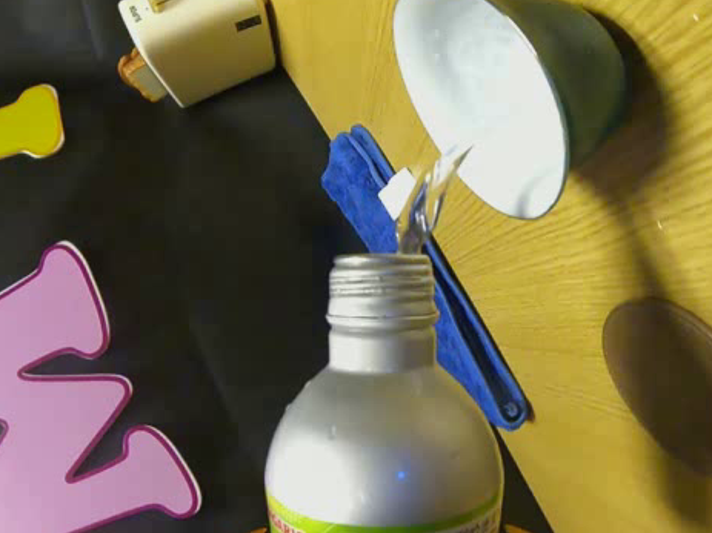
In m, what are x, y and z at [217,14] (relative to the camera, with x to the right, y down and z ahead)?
(-0.150, -0.310, 0.450)

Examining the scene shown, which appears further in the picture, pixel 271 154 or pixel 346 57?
pixel 271 154

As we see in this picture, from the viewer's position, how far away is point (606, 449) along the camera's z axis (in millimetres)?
305

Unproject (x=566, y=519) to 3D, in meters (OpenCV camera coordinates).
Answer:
(0.242, 0.327, 0.457)

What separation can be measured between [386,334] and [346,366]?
0.044 ft

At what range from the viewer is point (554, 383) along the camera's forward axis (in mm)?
342

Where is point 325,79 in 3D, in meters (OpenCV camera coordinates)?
(-0.034, -0.223, 0.480)

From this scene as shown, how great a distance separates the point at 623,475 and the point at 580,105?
1.018 feet

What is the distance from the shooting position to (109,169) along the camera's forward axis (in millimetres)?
536

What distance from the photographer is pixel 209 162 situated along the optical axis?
56.1 cm

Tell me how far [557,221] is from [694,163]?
107 millimetres

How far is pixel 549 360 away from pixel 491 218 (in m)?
0.125

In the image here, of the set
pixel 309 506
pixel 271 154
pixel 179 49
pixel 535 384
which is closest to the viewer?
pixel 309 506

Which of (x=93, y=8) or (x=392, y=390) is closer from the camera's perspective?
(x=392, y=390)

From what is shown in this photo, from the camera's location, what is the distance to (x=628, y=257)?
0.199 metres

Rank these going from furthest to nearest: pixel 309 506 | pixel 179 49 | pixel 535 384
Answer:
pixel 179 49 > pixel 535 384 > pixel 309 506

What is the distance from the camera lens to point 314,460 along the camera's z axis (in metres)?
0.099

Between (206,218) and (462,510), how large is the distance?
0.495 meters

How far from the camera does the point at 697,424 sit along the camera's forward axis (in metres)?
0.188

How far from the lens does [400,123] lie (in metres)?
0.366

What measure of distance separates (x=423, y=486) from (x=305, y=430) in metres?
0.030

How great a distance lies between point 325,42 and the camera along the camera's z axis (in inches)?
16.19

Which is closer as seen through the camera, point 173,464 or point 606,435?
point 606,435
